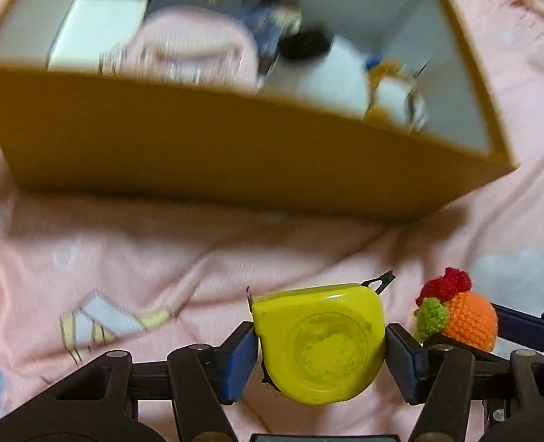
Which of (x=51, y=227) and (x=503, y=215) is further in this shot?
(x=503, y=215)

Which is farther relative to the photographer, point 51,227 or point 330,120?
point 51,227

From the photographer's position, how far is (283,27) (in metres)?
0.301

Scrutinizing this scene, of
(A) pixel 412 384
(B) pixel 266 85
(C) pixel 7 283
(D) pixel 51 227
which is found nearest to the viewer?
(A) pixel 412 384

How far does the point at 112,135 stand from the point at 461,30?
0.276 meters

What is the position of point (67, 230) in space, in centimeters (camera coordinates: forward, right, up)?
(19.4, -11.7, -0.4)

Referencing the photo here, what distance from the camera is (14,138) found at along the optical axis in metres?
0.152

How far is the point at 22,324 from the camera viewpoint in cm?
16.2

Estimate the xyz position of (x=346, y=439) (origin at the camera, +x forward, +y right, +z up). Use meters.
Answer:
(0.059, 0.012, -0.039)

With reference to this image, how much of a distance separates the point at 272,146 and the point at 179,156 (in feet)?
0.156

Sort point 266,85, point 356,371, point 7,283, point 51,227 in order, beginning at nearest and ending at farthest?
1. point 356,371
2. point 7,283
3. point 51,227
4. point 266,85

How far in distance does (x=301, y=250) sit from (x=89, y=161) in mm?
144

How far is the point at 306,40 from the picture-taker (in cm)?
21.7

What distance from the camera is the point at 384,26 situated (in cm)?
35.0

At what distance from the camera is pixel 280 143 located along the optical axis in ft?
0.602

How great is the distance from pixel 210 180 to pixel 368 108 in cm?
12.9

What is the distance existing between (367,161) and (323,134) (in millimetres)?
40

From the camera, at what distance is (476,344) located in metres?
0.175

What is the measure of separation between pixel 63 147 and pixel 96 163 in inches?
0.88

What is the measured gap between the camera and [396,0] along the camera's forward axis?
0.314 metres

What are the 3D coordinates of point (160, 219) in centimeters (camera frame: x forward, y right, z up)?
(21.9, -6.6, 0.2)

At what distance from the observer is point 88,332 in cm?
16.8

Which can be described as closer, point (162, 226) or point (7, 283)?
point (7, 283)
